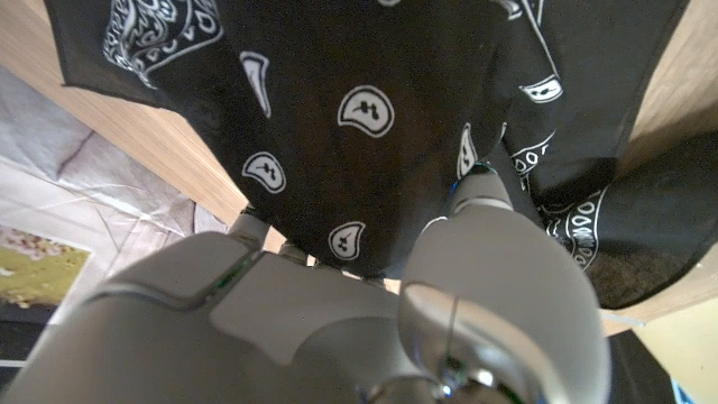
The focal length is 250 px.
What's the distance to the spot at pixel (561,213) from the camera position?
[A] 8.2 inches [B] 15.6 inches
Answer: A
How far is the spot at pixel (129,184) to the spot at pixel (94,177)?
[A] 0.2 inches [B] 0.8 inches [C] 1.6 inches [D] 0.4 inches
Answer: C
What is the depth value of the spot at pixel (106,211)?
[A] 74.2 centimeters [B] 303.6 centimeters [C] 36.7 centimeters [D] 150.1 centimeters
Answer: C
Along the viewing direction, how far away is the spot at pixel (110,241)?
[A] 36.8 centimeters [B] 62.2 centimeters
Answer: A
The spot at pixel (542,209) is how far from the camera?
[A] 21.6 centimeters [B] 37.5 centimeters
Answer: A
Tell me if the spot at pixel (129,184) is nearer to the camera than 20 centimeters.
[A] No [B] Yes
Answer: A
